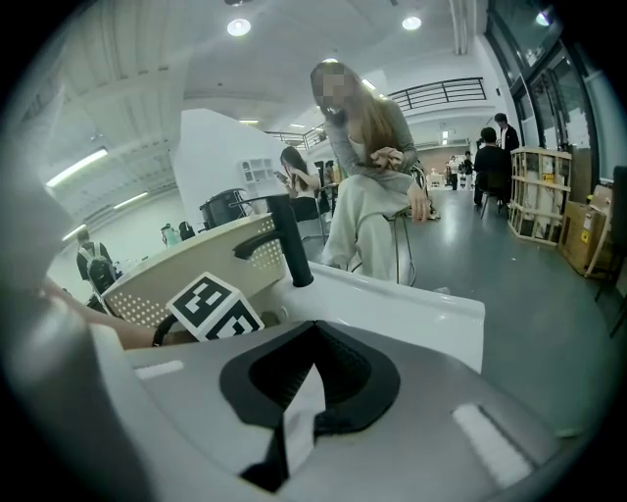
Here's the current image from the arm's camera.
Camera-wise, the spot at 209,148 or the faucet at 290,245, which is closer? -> The faucet at 290,245 is nearer the lens.
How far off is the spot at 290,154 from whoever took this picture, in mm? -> 1268 mm or so.
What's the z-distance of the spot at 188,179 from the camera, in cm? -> 220.8 cm or so.
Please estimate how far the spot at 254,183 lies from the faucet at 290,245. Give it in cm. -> Looks like 394.6 cm.
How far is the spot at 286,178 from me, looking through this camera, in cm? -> I'd estimate 141.0 cm.
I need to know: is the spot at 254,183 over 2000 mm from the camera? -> Yes
